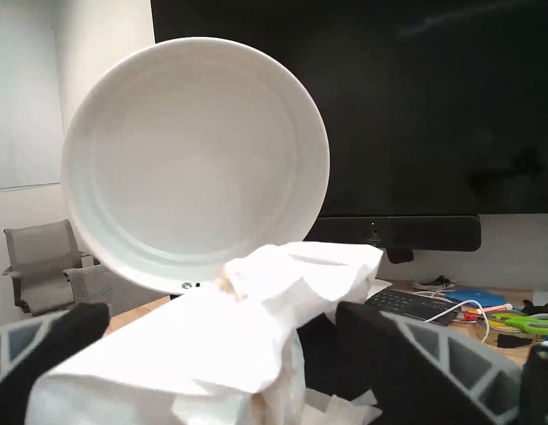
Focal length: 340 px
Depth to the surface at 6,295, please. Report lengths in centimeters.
Estimated at 192.1 centimeters.

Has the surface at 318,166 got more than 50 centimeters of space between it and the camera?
no

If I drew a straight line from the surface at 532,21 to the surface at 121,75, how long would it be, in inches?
Just about 30.1 inches.

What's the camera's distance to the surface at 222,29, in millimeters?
Looks like 1045 millimeters.

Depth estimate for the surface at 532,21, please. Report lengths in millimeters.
It's about 573 millimeters away.

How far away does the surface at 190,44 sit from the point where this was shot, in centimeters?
About 17.8 centimeters from the camera.

